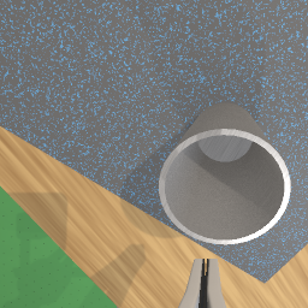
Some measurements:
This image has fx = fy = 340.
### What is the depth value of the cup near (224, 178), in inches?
I'd say 9.1 in.

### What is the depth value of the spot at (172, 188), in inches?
I'd say 7.4 in.

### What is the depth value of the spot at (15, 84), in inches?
I'd say 10.4 in.

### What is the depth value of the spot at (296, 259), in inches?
I'd say 10.9 in.

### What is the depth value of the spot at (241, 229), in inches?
I'd say 7.2 in.

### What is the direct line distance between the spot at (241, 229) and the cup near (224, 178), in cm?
They're about 5.4 cm apart.

